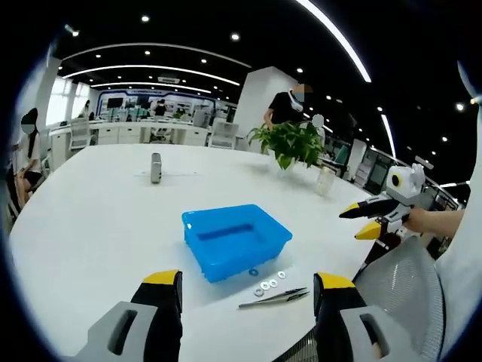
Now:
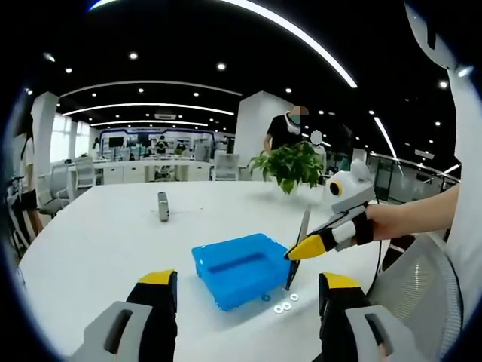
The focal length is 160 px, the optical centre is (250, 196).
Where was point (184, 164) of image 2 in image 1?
[182, 128]
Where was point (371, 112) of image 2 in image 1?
[380, 109]
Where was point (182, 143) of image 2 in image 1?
[182, 108]
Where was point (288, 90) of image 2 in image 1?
[300, 71]
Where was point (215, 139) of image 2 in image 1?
[216, 107]
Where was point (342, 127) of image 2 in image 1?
[348, 116]
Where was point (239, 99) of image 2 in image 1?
[247, 70]
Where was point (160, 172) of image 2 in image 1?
[155, 134]
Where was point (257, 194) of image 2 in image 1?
[253, 165]
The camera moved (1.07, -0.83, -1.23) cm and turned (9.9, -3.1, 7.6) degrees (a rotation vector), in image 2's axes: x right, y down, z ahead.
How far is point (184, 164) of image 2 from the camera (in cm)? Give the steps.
Same point in image 1: (182, 128)
Lens distortion: too large to triangulate
Depth ≈ 258.5 cm
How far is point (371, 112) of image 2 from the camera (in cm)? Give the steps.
Same point in image 1: (380, 109)
Lens distortion: too large to triangulate
Depth ≈ 252.6 cm
